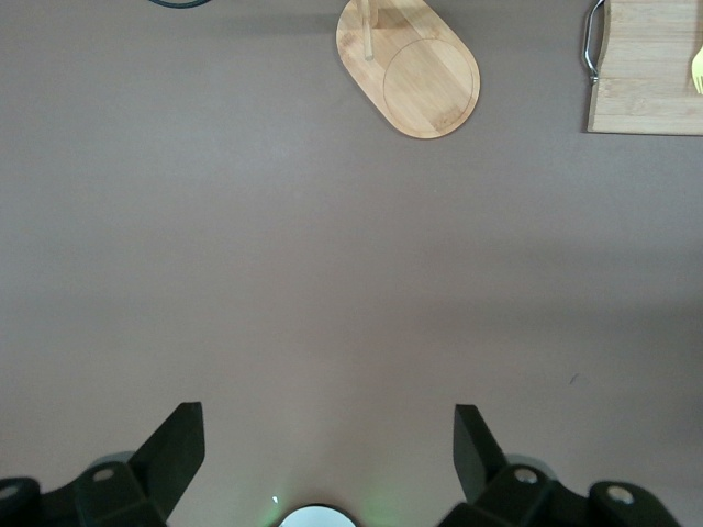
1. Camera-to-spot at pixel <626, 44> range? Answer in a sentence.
Along the camera's viewing axis, the spot at pixel <626, 44> is 540mm out.
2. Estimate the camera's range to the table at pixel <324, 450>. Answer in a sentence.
By my estimate, the table at pixel <324, 450> is 689mm from the camera.
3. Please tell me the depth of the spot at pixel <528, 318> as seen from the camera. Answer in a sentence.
Seen from the camera, the spot at pixel <528, 318> lies at a depth of 628mm.
